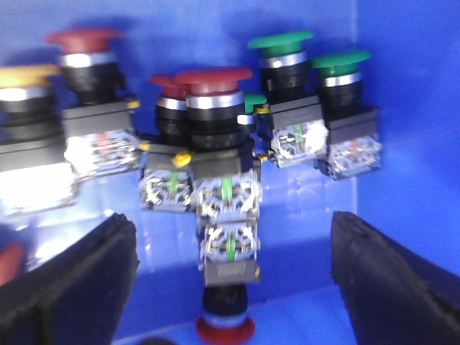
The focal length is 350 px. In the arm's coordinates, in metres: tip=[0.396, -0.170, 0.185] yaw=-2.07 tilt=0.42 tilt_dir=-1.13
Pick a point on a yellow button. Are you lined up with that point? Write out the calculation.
Yellow button: at (32, 75)
Where the gripper would land: (187, 212)
Gap right in the image ~ -0.077 m
Gap up in the image ~ 0.068 m
Image right, in the arm's axes = (cos(yaw), sin(yaw)) = (cos(-2.07), sin(-2.07)) = (-0.479, -0.878)
Image up, in the arm's axes = (-sin(yaw), cos(yaw)) = (0.878, -0.479)
Move = gap right * image right + gap up * image up = -0.077 * (-0.479, -0.878) + 0.068 * (0.878, -0.479) = (0.097, 0.035) m
Target = tip + move = (0.396, -0.170) + (0.097, 0.035) = (0.493, -0.135) m
Length of the move = sqrt(0.097**2 + 0.035**2) = 0.103 m
Lined up (within 0.02 m)? 0.103 >= 0.02, so no
